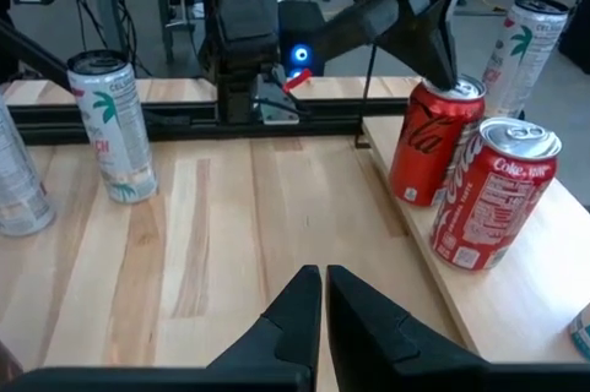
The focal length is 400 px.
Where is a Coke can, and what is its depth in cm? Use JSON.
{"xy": [443, 116], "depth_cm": 34.1}
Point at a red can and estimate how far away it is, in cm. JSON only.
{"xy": [505, 170], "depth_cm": 27.6}
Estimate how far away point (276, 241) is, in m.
0.428
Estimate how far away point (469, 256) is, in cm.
33.3
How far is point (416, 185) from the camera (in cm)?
39.8
